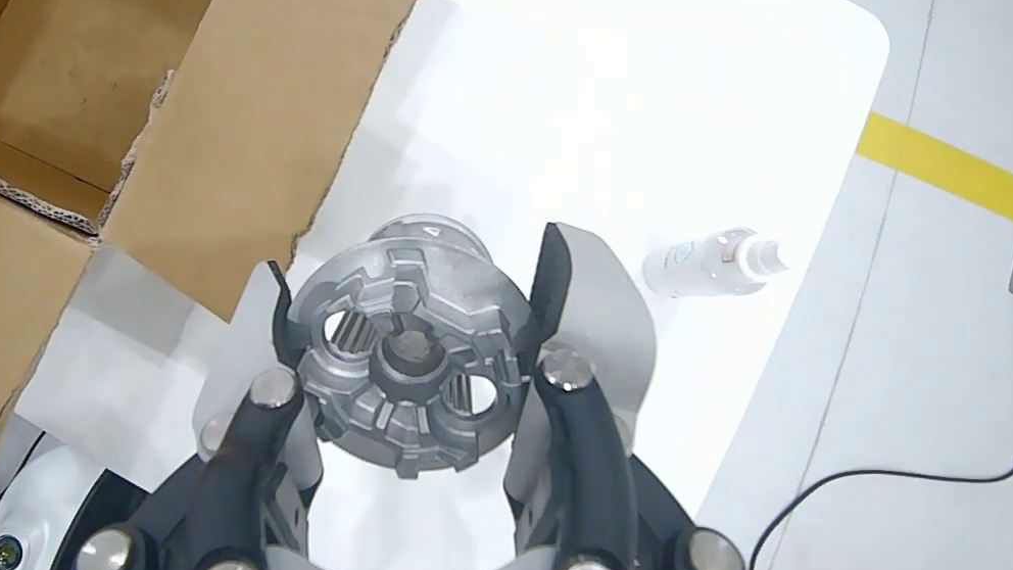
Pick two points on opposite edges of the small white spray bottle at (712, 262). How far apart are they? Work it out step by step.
True span ≈ 3.6 cm
Opposite edges: (705, 237), (721, 295)
Span in pixels = √((721 - 705)² + (295 - 237)²) = 60 px
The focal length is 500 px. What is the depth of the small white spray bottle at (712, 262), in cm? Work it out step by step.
Distance = focal length · true span / span in pixels = 500 · 3.6 / 60 = 30.0 cm
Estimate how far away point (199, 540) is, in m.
0.068
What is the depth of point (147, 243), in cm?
23.0
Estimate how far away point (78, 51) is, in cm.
40.8
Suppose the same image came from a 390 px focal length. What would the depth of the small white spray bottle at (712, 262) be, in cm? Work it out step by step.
Distance = focal length · true span / span in pixels = 390 · 3.6 / 60 = 23.4 cm
